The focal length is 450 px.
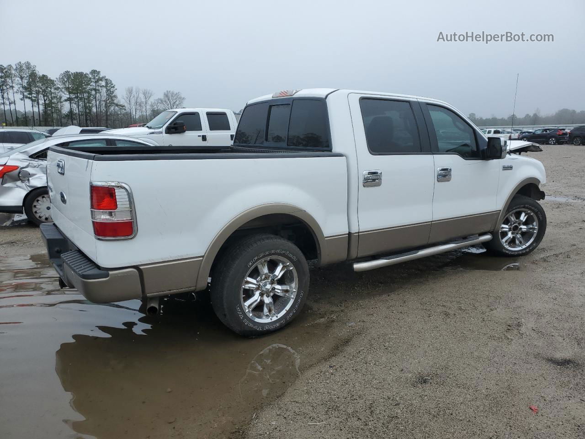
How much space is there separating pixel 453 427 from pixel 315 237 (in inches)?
71.7

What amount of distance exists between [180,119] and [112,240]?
983 centimetres

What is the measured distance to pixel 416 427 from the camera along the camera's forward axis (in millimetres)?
2537

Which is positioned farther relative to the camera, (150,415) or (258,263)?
(258,263)

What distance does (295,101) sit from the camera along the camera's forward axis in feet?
14.4

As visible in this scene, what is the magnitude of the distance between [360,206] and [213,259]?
58.3 inches

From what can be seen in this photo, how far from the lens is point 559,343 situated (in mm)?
3459

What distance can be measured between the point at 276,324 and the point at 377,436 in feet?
4.49

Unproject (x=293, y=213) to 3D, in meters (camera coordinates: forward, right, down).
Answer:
(3.59, 0.01, -0.05)

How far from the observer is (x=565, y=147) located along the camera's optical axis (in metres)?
33.6

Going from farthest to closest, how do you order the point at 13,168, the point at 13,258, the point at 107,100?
the point at 107,100, the point at 13,168, the point at 13,258

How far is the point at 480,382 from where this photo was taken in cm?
295

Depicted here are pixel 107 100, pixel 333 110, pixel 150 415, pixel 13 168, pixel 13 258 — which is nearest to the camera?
pixel 150 415

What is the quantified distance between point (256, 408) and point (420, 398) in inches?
40.5

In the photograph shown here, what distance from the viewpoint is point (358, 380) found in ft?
9.87

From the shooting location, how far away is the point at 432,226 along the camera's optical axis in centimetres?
466

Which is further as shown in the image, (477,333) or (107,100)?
(107,100)

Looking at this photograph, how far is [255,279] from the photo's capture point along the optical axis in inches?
142

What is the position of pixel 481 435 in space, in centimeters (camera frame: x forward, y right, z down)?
(246, 104, 119)

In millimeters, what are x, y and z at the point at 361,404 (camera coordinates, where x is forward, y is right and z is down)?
(2746, 424, 1143)

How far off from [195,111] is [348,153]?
9.11 meters

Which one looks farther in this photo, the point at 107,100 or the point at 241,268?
the point at 107,100

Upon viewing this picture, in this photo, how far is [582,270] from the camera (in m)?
5.20
